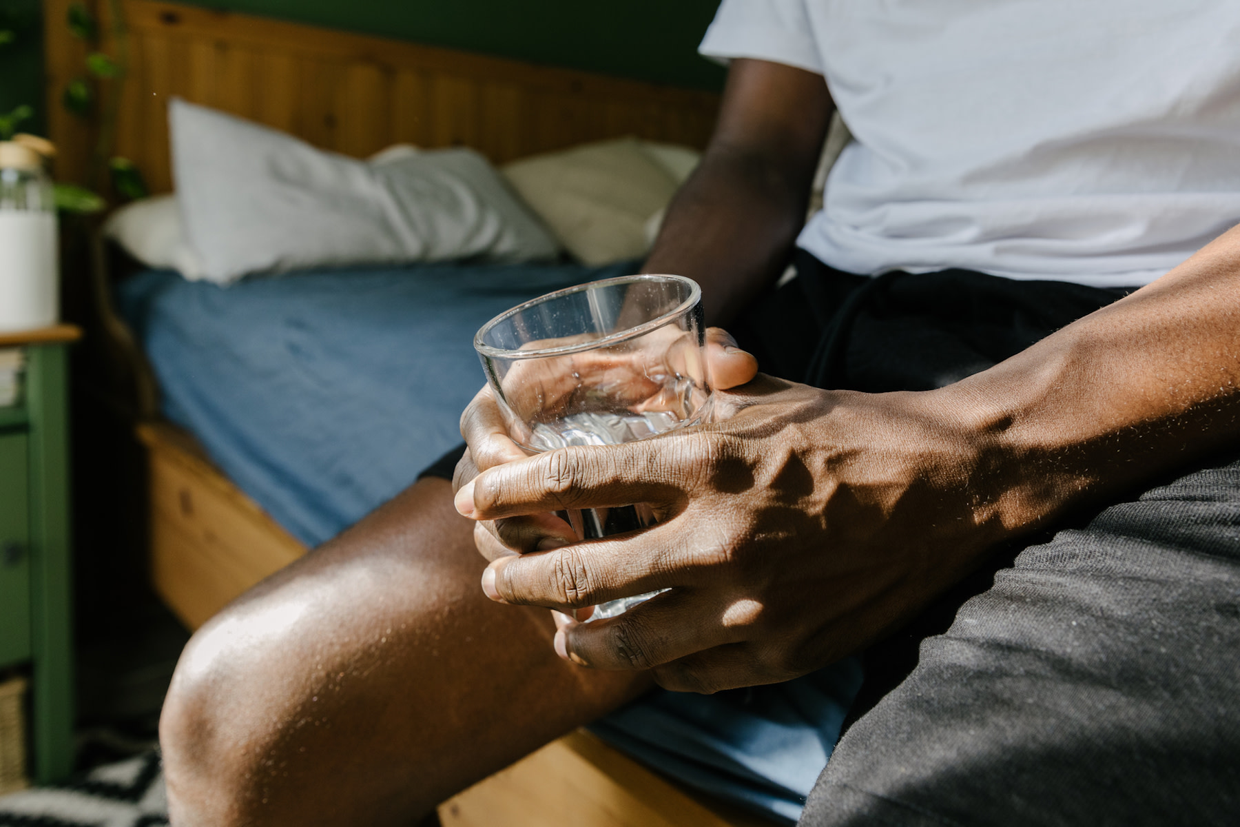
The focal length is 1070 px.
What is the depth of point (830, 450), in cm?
48.2
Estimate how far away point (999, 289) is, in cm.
67.3
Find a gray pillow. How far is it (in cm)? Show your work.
Position in the image: (337, 203)
Edges: (178, 181), (550, 233)
Size in the image = √((550 − 178)² + (233 − 181)²) = 376 px
Actual size ≈ 58.0 cm
Distance from the camera = focal length × actual size ÷ size in the image = 1070 × 58.0 ÷ 376 = 165.1 cm
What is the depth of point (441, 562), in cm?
66.7
